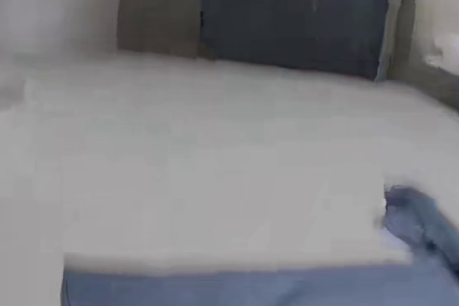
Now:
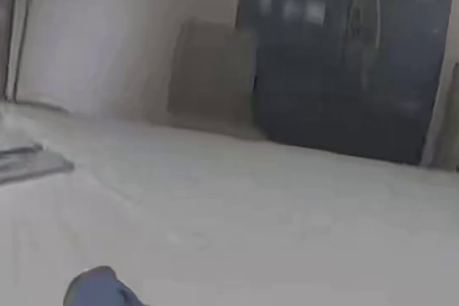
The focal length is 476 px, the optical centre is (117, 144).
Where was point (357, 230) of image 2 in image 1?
[298, 135]
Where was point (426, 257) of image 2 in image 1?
[366, 157]
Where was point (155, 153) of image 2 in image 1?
[103, 79]
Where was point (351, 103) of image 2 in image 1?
[301, 29]
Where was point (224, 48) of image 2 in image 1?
out of view
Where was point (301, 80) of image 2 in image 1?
[250, 8]
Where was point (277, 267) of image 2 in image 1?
[219, 167]
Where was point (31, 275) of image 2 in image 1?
out of view
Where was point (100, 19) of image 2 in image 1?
out of view
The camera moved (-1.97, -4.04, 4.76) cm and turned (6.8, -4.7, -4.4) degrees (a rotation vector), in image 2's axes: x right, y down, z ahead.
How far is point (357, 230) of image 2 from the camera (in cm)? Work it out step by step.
Same point in image 1: (298, 135)
Lens distortion: too large to triangulate
Depth ~ 76.5 cm
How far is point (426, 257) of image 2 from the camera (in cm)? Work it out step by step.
Same point in image 1: (366, 157)
Lens distortion: too large to triangulate
Depth ~ 67.5 cm
